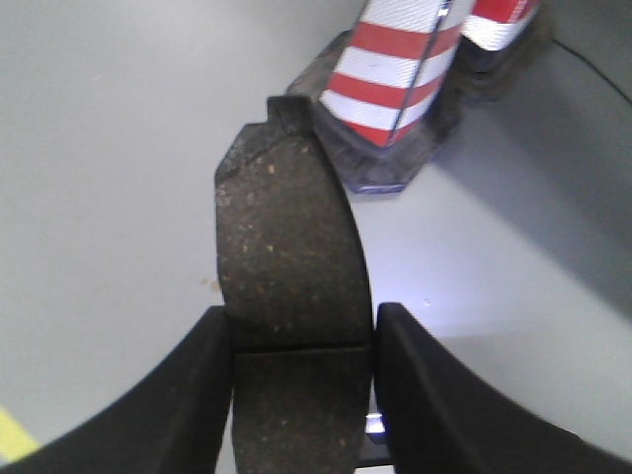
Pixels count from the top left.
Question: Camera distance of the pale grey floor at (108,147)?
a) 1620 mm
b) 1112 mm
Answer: b

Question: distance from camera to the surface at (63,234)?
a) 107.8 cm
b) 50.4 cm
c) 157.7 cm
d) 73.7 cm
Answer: a

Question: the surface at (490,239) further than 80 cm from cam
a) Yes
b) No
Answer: a

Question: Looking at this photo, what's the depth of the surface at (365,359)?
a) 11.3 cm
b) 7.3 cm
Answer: a

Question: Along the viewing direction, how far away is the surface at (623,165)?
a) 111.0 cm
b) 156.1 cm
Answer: a

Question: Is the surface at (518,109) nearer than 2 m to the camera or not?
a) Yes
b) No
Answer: a

